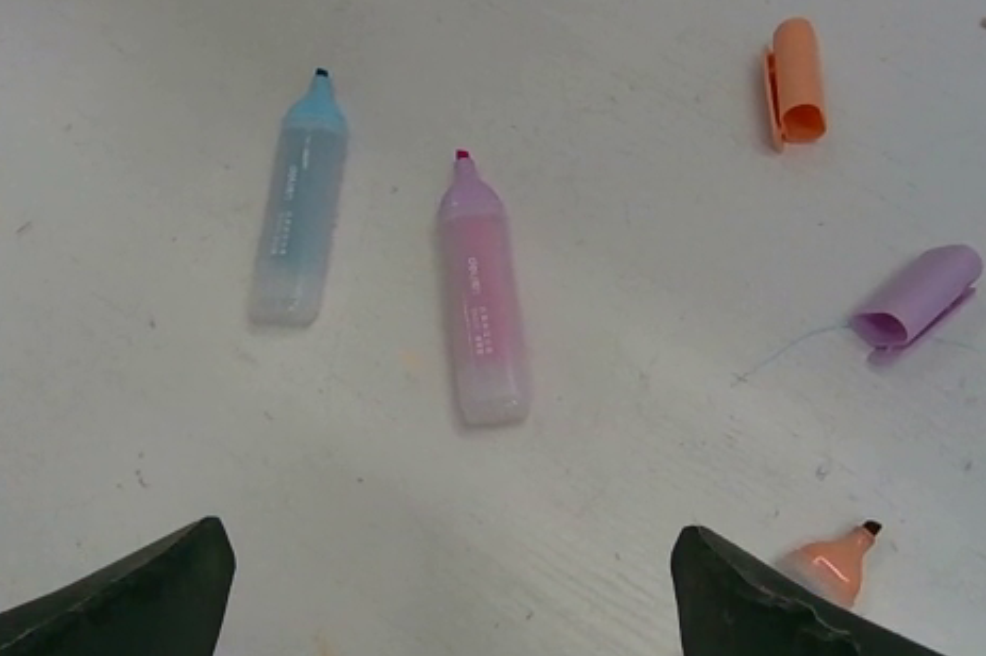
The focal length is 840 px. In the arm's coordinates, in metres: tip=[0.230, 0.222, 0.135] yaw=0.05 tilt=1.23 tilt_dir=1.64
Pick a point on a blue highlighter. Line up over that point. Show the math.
Blue highlighter: pixel (297, 194)
Where the gripper would land: (482, 632)
Offset right in the picture ≈ -0.066 m
Offset up in the picture ≈ 0.150 m
Picture right, in the arm's axes = (cos(yaw), sin(yaw)) = (cos(0.05), sin(0.05)) = (0.999, 0.050)
Picture up, in the arm's axes = (-sin(yaw), cos(yaw)) = (-0.050, 0.999)
Move = offset right × picture right + offset up × picture up = -0.066 × (0.999, 0.050) + 0.150 × (-0.050, 0.999) = (-0.073, 0.147) m
Goal = tip + move = (0.230, 0.222) + (-0.073, 0.147) = (0.157, 0.369) m
Distance to move = √((-0.073)² + 0.147²) = 0.164 m
Already lined up (within 0.02 m)? 0.164 ≥ 0.02, so no
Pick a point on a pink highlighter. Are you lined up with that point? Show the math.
Pink highlighter: pixel (478, 292)
Where the gripper would land: (482, 632)
Offset right in the picture ≈ -0.001 m
Offset up in the picture ≈ 0.111 m
Picture right, in the arm's axes = (cos(yaw), sin(yaw)) = (cos(0.05), sin(0.05)) = (0.999, 0.050)
Picture up, in the arm's axes = (-sin(yaw), cos(yaw)) = (-0.050, 0.999)
Move = offset right × picture right + offset up × picture up = -0.001 × (0.999, 0.050) + 0.111 × (-0.050, 0.999) = (-0.007, 0.111) m
Goal = tip + move = (0.230, 0.222) + (-0.007, 0.111) = (0.223, 0.333) m
Distance to move = √((-0.007)² + 0.111²) = 0.111 m
Lined up (within 0.02 m)? 0.111 ≥ 0.02, so no
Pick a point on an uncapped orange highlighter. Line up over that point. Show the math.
Uncapped orange highlighter: pixel (825, 565)
Where the gripper would land: (482, 632)
Offset right in the picture ≈ 0.106 m
Offset up in the picture ≈ 0.019 m
Picture right, in the arm's axes = (cos(yaw), sin(yaw)) = (cos(0.05), sin(0.05)) = (0.999, 0.050)
Picture up, in the arm's axes = (-sin(yaw), cos(yaw)) = (-0.050, 0.999)
Move = offset right × picture right + offset up × picture up = 0.106 × (0.999, 0.050) + 0.019 × (-0.050, 0.999) = (0.105, 0.024) m
Goal = tip + move = (0.230, 0.222) + (0.105, 0.024) = (0.335, 0.246) m
Distance to move = √(0.105² + 0.024²) = 0.108 m
Already lined up (within 0.02 m)? 0.108 ≥ 0.02, so no
